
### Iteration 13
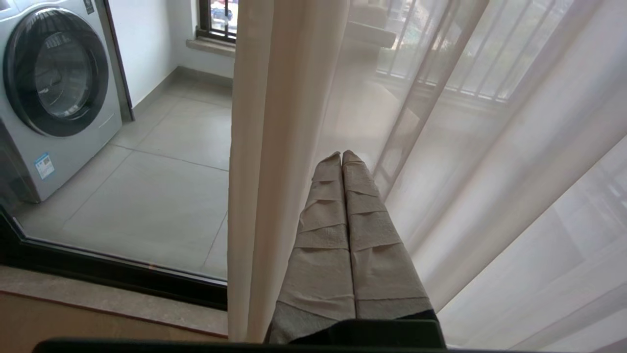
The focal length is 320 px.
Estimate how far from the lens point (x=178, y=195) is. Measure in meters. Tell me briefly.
It's 1.48 metres away.

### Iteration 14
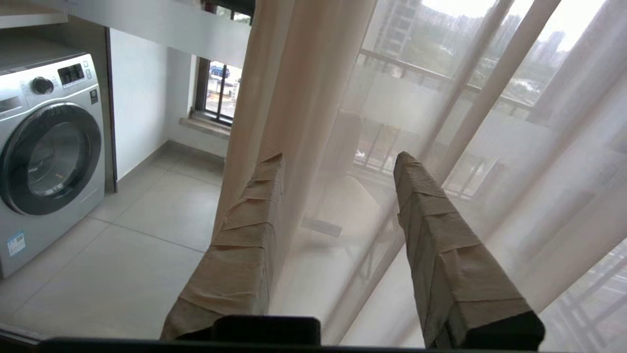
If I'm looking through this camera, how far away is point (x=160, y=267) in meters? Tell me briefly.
About 1.53 metres.
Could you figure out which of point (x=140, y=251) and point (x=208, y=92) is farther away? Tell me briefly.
The more distant is point (x=208, y=92).
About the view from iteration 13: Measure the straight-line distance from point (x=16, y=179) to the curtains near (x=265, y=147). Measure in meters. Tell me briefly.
~1.27 metres
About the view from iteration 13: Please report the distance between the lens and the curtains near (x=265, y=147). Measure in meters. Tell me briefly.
About 0.42 metres from the camera.
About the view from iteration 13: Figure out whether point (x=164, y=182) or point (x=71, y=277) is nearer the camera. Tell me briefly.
Point (x=71, y=277) is closest.
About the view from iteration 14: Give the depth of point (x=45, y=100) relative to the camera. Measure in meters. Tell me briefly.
Estimated at 1.16 metres.
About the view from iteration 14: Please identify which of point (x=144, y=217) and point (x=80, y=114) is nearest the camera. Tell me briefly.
Pretty sure it's point (x=80, y=114).
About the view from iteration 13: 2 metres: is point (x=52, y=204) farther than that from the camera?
No
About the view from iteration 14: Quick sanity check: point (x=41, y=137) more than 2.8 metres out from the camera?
No
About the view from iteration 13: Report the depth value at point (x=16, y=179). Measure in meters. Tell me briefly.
It's roughly 1.16 metres from the lens.
